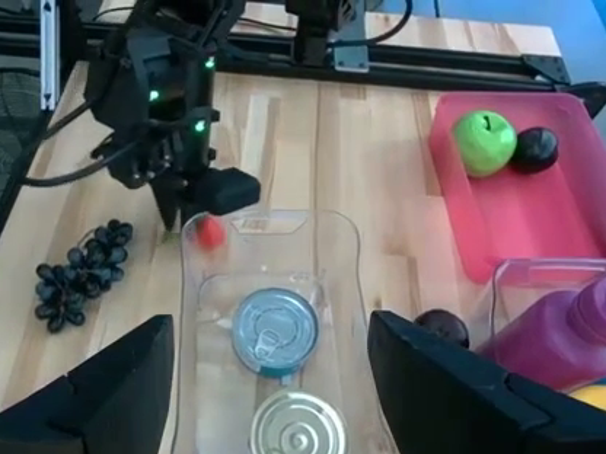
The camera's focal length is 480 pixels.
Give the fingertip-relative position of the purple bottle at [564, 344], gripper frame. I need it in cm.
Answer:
The fingertips need to go 23.9 cm to the right, 13.0 cm down and 21.7 cm forward.
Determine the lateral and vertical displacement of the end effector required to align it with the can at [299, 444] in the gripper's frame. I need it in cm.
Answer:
4.3 cm to the right and 23.8 cm down, roughly.
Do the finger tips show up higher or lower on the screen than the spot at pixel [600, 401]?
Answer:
In the camera image, the finger tips appear higher than the spot at pixel [600, 401].
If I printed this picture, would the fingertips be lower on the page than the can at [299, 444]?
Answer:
Nope.
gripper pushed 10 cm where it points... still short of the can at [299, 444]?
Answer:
yep
